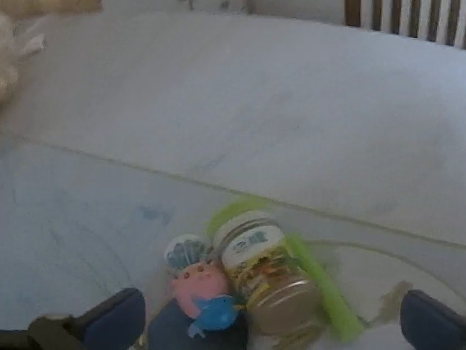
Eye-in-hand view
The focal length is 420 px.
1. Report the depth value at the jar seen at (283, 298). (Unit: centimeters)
about 23.0 centimeters
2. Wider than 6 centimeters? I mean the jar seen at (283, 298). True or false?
false
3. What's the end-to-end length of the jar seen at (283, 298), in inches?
about 3.1 inches
